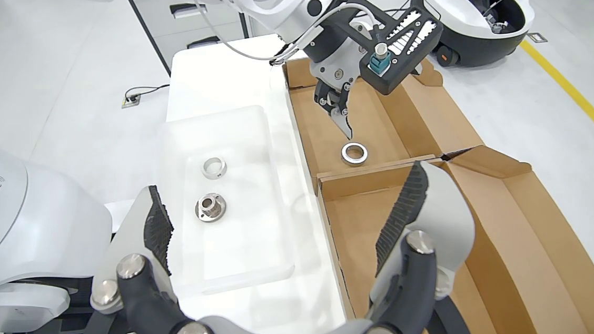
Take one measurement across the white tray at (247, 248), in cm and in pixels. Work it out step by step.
Real size ≈ 30.7 cm
Edge pixels: (208, 115), (237, 288)
Size in pixels = √((237 - 208)² + (288 - 115)²) = 175 px
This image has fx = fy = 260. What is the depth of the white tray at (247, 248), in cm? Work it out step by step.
Distance from the camera = focal length · real size / size in pixels = 260 · 30.7 / 175 = 45.6 cm
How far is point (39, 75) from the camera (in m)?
1.867
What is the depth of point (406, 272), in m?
0.070
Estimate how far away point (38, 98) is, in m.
1.722
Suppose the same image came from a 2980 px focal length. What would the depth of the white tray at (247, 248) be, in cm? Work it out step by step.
Distance from the camera = focal length · real size / size in pixels = 2980 · 30.7 / 175 = 522.8 cm
